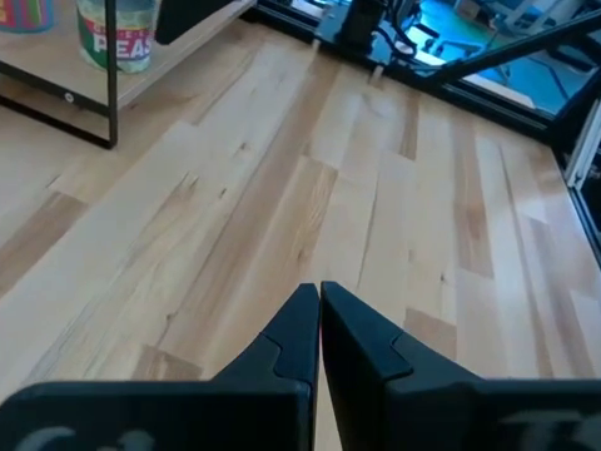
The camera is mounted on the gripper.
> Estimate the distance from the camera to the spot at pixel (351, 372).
about 7.5 centimeters
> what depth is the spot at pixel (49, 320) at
about 24.0 centimeters
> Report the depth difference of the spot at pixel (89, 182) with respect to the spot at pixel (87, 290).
about 6.2 centimeters
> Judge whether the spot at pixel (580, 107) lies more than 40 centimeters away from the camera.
yep
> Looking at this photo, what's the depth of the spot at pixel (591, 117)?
about 62.0 centimeters
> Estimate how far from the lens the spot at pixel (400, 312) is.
about 33.7 centimeters
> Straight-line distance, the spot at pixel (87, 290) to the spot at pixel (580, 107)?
about 71.9 centimeters
